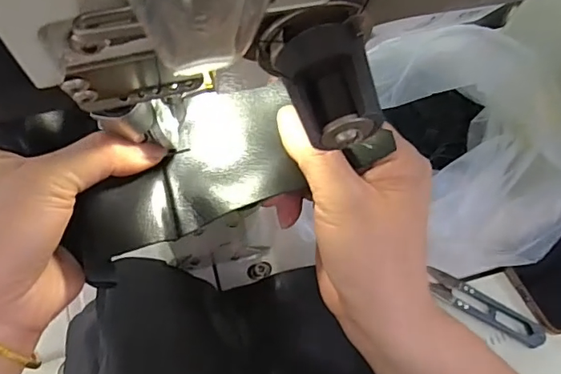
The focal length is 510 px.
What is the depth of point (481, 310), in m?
0.398
